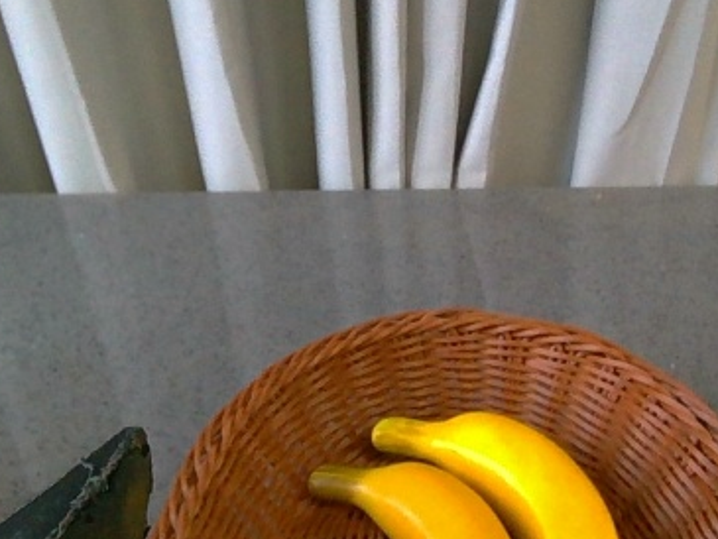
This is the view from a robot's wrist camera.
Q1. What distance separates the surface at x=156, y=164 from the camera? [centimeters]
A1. 72.7 centimeters

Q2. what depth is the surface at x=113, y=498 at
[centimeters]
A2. 8.8 centimeters

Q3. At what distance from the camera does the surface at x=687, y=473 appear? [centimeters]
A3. 32.6 centimeters

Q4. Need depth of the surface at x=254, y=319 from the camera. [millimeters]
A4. 530 millimeters

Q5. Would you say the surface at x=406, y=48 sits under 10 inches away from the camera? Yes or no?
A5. no

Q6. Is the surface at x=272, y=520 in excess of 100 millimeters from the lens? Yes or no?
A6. yes

